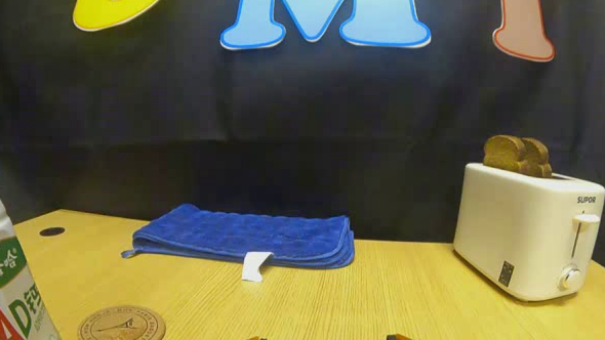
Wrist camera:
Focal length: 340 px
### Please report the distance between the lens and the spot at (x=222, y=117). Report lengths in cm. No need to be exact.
58 cm.

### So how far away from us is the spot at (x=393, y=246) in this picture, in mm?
Roughly 538 mm from the viewpoint.

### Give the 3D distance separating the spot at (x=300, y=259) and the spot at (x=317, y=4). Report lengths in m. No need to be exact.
I get 0.50 m.

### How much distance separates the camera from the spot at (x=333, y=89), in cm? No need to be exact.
It's 55 cm away.

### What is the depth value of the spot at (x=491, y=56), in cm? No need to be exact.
Roughly 51 cm.

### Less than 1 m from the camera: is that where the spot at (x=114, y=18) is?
yes

